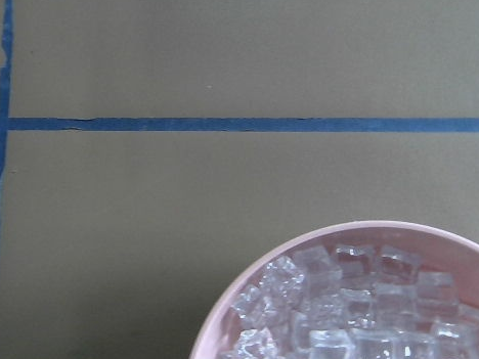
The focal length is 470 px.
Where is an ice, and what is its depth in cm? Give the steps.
Location: (397, 265)
Opposite edges: (391, 282), (401, 250)
Apparent span = √((401 - 391)² + (282 - 250)²) = 34 px
True span ≈ 2.0 cm
Distance from the camera = focal length · true span / apparent span = 470 · 2.0 / 34 = 27.6 cm
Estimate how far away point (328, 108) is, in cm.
34.6
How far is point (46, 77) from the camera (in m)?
0.374
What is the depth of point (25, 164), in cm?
37.1
